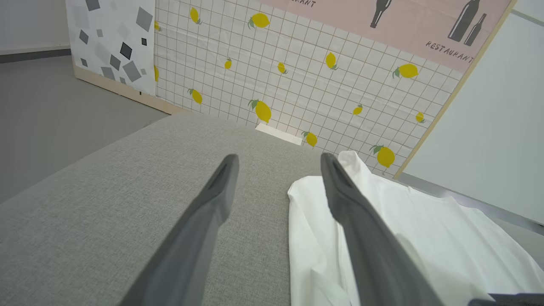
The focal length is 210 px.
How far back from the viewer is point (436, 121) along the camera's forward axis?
2.588 ft

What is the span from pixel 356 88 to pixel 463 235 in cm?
60.9

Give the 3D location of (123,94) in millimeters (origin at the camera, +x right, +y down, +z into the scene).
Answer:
(-770, -267, 1095)

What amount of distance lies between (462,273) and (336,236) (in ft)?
0.60

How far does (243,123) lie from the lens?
99.5 cm

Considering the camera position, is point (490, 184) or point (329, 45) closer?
point (329, 45)

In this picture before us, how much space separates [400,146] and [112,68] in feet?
4.62

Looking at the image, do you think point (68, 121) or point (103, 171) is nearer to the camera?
point (103, 171)

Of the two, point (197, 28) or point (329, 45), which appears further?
point (197, 28)

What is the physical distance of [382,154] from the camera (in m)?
0.90

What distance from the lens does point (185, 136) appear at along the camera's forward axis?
0.38 m

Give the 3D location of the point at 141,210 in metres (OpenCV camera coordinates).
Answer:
(-0.143, 0.072, 0.232)

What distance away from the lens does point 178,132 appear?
15.12 inches

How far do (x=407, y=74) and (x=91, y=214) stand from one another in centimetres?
92.9

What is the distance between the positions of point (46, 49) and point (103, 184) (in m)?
1.73

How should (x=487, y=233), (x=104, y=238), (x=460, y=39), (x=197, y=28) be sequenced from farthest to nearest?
1. (x=197, y=28)
2. (x=460, y=39)
3. (x=487, y=233)
4. (x=104, y=238)

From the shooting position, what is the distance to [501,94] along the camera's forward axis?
2.738ft

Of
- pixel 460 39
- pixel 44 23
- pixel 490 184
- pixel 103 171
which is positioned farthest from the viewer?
pixel 44 23

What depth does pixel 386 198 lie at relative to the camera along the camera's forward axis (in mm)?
359

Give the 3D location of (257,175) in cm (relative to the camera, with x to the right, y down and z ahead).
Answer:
(-2.0, 4.6, 32.2)

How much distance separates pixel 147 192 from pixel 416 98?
900 mm

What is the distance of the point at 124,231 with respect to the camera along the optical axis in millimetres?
208

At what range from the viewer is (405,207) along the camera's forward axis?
13.96 inches
